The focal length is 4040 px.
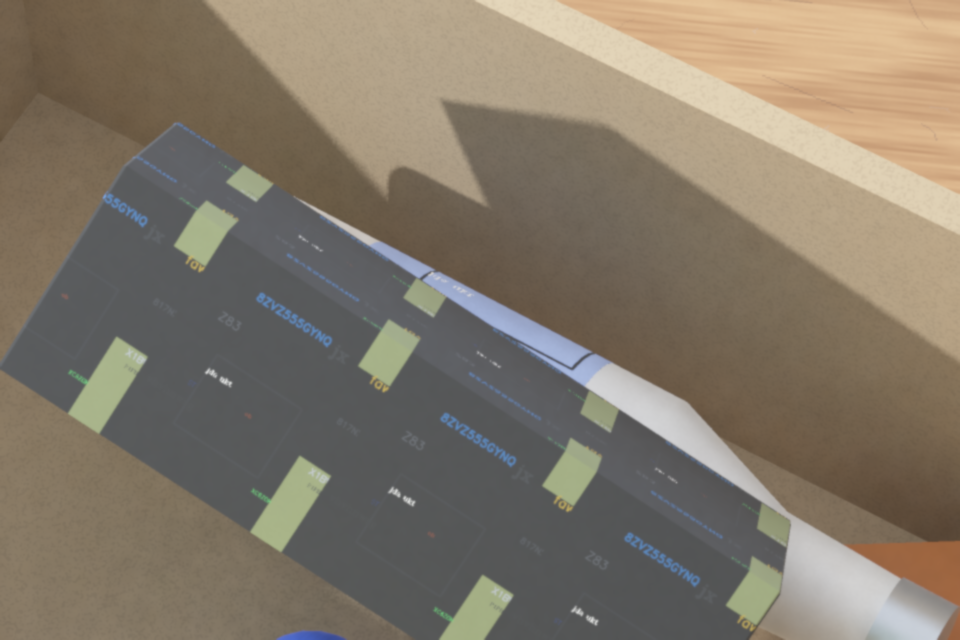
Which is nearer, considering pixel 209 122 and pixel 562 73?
pixel 562 73

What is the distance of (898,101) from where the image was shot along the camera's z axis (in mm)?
1266

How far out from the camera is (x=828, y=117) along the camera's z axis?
1263mm

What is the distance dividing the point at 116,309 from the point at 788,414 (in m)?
0.236

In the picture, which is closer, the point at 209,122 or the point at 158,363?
the point at 158,363

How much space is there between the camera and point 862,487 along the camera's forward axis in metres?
1.181

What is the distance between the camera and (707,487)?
106.5cm

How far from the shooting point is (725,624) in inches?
40.13

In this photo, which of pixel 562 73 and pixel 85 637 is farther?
pixel 85 637

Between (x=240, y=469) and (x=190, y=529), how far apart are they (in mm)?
165

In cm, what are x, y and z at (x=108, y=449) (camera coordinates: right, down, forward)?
(-11.0, 3.8, 120.1)

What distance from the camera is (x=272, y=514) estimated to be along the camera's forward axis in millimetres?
1027

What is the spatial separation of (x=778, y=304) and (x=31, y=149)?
26.2 centimetres

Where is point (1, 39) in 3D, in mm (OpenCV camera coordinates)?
(-144, -85, 1218)

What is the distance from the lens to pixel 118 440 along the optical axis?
1.028 metres

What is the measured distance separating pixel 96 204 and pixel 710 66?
0.649 ft

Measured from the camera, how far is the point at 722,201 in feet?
3.589

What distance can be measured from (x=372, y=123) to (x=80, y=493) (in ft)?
0.465

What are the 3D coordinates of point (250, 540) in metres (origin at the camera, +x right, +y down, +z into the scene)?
(-0.067, 0.065, 1.186)

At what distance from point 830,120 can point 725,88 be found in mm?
202

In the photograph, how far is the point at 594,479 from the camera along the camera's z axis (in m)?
1.016
